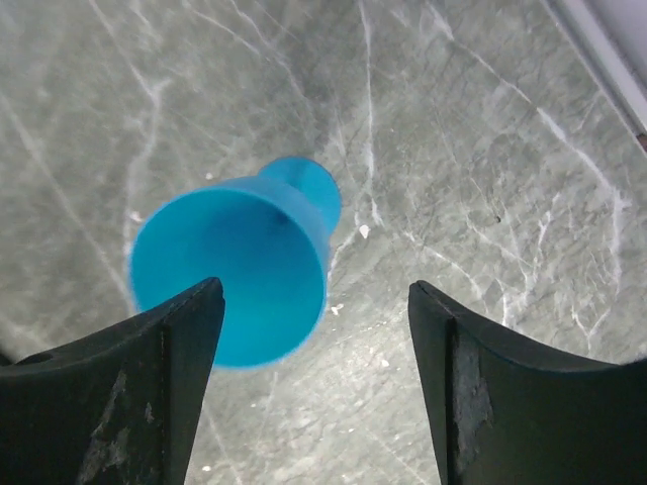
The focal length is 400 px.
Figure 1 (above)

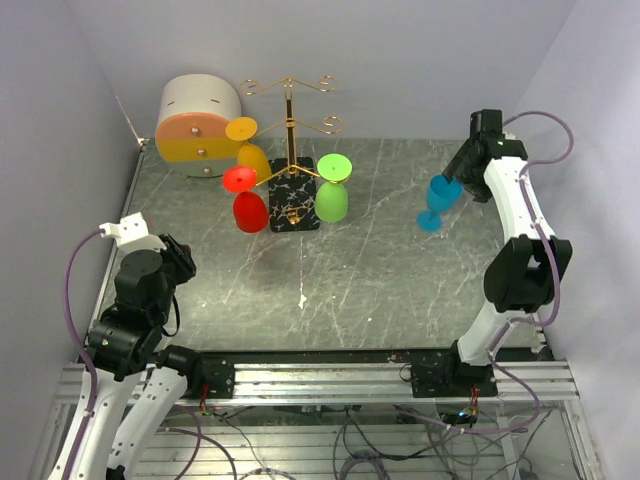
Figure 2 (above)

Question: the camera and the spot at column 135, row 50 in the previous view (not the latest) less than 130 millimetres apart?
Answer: No

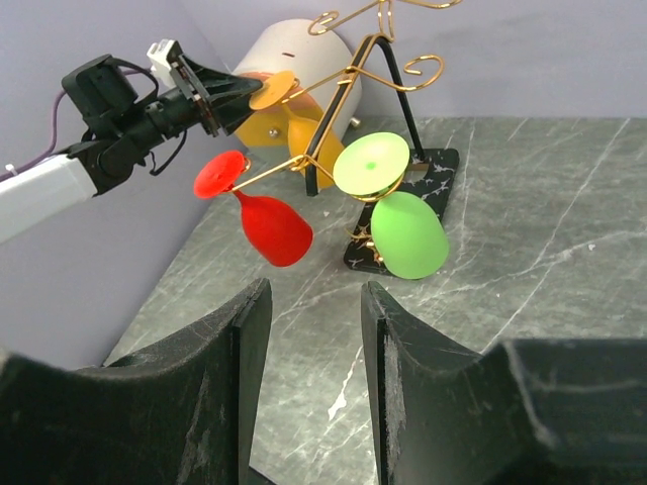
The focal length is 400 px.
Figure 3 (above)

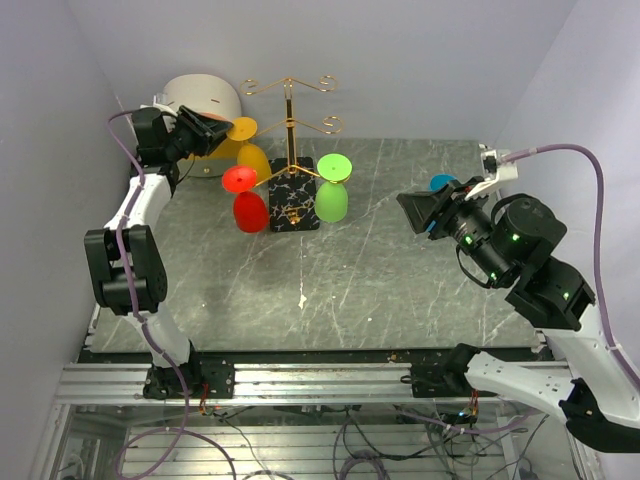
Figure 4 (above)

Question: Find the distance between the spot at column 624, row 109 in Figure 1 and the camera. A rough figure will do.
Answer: The camera is 281 millimetres from the spot at column 624, row 109 in Figure 1.

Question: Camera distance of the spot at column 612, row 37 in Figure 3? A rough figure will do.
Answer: Roughly 551 millimetres.

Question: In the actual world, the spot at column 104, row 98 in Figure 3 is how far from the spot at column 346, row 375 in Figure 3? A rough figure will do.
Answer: Straight line: 479 millimetres.

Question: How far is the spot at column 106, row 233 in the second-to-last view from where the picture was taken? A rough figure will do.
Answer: 787 millimetres from the camera.

